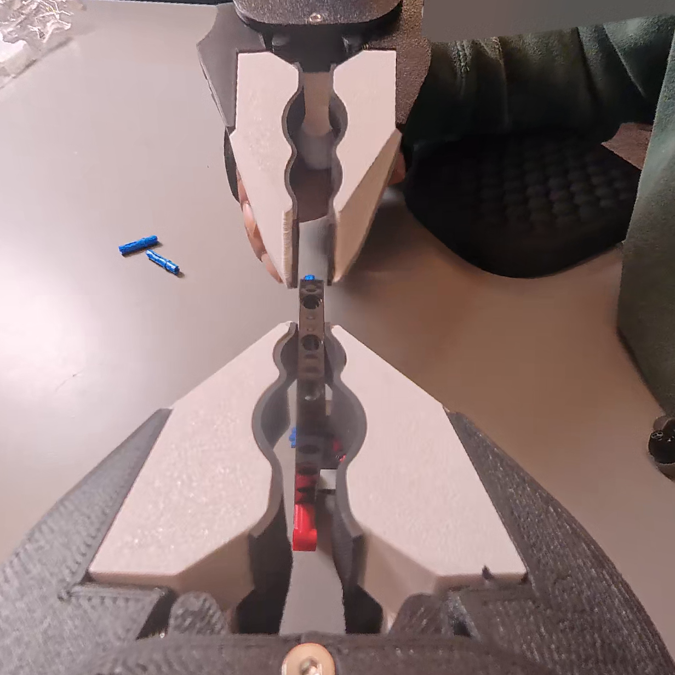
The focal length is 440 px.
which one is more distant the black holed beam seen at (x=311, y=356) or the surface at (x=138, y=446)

black holed beam seen at (x=311, y=356)

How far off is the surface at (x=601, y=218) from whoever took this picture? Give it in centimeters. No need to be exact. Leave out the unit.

31

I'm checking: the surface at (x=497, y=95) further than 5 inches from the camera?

Yes

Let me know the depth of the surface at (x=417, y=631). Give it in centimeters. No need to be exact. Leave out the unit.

5

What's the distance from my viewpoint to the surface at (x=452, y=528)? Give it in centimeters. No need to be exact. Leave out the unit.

7

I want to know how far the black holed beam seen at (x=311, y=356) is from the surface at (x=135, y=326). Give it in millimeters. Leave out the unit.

153

